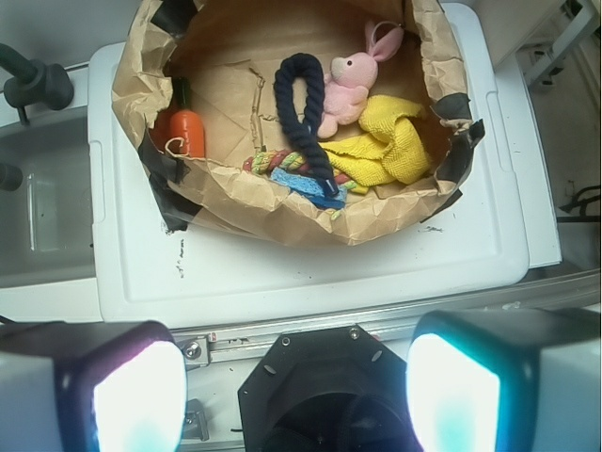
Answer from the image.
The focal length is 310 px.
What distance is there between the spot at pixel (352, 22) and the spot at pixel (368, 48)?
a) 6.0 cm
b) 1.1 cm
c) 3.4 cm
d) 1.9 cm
c) 3.4 cm

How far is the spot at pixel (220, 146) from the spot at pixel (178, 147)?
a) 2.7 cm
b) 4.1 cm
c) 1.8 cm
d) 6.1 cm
b) 4.1 cm

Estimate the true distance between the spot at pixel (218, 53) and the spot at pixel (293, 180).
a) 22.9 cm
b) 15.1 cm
b) 15.1 cm

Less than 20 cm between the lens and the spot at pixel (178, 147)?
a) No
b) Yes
a) No

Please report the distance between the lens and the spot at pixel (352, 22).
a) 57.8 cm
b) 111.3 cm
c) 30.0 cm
c) 30.0 cm

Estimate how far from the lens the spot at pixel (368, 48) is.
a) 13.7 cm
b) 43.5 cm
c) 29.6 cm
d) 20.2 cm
c) 29.6 cm

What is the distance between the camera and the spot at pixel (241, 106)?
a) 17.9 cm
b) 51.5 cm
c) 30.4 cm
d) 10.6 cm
c) 30.4 cm

